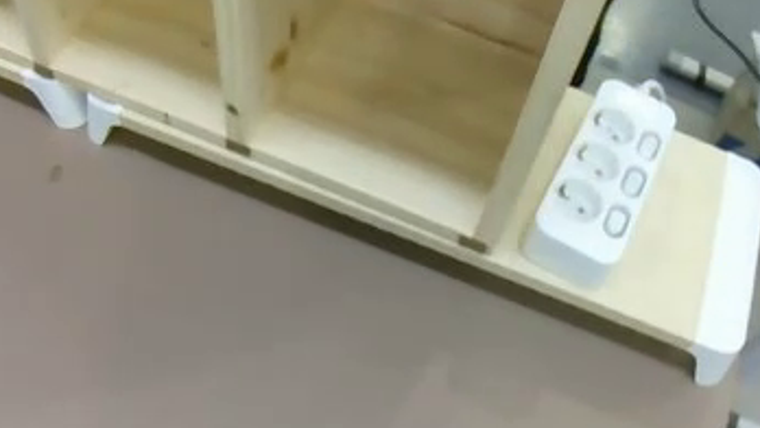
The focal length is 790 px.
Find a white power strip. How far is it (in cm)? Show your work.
Location: (601, 188)
Endpoints: (563, 157), (645, 198)
Apparent size = sqrt((645 - 563)^2 + (198 - 157)^2) = 92 px
Physical size: about 7.0 cm
Distance = focal length * physical size / apparent size = 790 * 7.0 / 92 = 60.1 cm
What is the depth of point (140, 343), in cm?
55.3
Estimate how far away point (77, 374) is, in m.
0.532
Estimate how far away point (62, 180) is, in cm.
60.3
